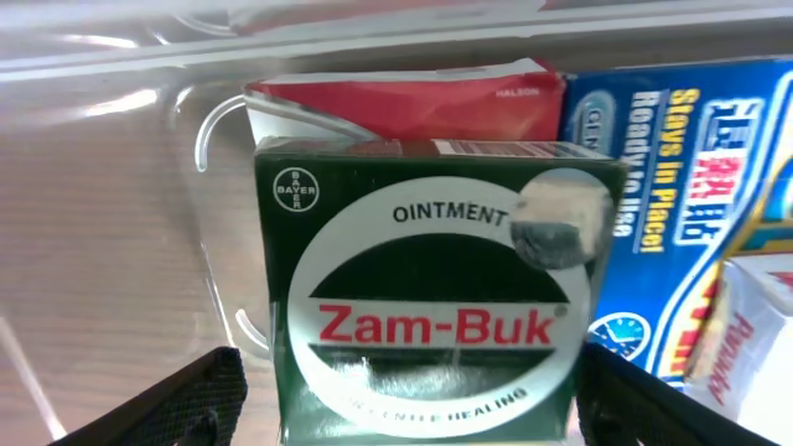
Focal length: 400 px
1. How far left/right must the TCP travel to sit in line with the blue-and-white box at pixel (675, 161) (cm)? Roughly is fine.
It comes to 7 centimetres right.
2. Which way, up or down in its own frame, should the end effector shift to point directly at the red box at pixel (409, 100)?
Go up.
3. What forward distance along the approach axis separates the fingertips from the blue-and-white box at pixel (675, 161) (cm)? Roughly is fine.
Roughly 3 centimetres ahead of the tips.
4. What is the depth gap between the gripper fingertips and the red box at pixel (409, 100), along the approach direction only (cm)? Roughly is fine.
2 centimetres or so.
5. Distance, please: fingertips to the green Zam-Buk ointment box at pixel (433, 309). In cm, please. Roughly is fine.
I estimate 3 centimetres.
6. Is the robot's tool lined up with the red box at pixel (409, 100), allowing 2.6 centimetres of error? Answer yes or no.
no
